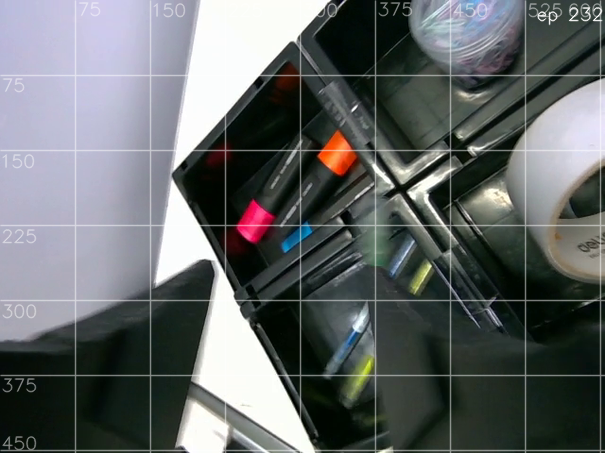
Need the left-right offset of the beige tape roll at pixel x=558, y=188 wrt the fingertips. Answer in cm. Right: 11 centimetres
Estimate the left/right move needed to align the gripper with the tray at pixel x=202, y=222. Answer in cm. Left: 8 centimetres
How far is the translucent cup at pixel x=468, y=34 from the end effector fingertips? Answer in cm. 18 centimetres
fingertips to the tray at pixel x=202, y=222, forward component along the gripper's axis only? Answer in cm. 13 centimetres
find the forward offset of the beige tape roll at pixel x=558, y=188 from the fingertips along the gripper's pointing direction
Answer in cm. 3 centimetres
